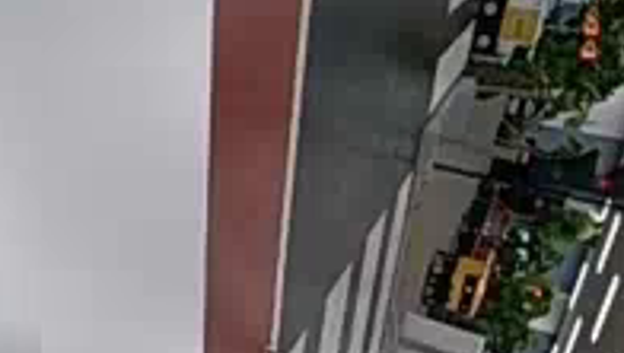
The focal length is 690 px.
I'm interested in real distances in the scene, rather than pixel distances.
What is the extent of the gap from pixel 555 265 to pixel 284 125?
9.23 meters

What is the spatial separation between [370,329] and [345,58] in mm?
3287

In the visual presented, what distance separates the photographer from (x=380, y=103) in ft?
15.52

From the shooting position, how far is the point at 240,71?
258.6cm

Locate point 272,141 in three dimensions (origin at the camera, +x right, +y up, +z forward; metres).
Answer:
(-0.184, 0.151, 3.083)

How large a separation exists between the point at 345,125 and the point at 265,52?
133.8cm

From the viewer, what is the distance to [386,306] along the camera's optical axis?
6.75 metres

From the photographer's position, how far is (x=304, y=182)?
357.7cm

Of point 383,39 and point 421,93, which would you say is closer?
point 383,39

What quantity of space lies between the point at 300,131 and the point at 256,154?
1.635ft

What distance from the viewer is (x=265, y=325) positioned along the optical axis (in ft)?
11.82

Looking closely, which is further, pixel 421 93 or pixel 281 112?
pixel 421 93

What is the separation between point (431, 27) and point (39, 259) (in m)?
5.60

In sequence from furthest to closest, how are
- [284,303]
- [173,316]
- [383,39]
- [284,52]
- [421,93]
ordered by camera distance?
[421,93] > [383,39] > [284,303] > [284,52] > [173,316]

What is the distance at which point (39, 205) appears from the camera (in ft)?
1.15

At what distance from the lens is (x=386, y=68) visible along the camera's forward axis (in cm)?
464.9

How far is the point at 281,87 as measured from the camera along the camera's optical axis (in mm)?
3039

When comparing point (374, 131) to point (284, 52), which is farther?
point (374, 131)

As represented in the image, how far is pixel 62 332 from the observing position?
0.40 metres

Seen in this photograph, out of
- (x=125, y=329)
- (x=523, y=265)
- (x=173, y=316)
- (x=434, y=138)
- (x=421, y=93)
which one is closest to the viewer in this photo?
(x=125, y=329)

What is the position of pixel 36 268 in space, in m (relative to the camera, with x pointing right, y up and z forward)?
(-0.150, -0.050, 0.358)

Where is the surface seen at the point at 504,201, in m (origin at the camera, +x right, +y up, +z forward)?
(2.968, -0.429, 11.403)

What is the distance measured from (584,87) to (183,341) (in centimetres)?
894.1
